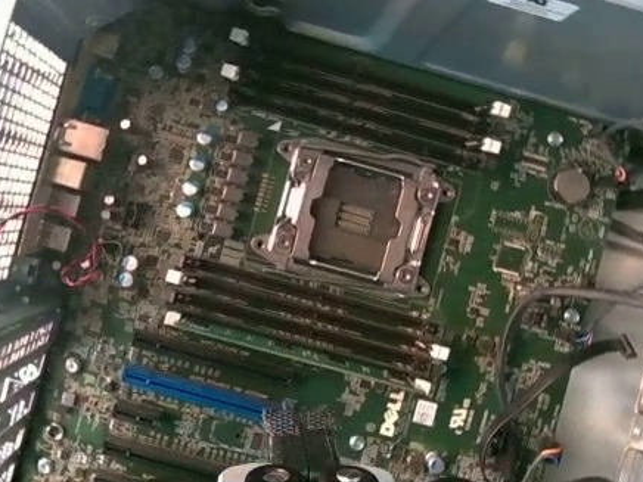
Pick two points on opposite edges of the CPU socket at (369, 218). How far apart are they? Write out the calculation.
Physical size ~ 8.4 cm
Endpoints: (281, 199), (429, 231)
Size in pixels = sqrt((429 - 281)**2 + (231 - 199)**2) = 151 px
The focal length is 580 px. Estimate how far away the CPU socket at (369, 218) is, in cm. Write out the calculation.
Distance = focal length * physical size / size in pixels = 580 * 8.4 / 151 = 32.3 cm
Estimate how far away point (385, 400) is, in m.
0.33
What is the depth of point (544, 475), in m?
0.33
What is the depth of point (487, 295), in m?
0.33
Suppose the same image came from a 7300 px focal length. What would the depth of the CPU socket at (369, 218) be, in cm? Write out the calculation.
Distance = focal length * physical size / size in pixels = 7300 * 8.4 / 151 = 406.1 cm
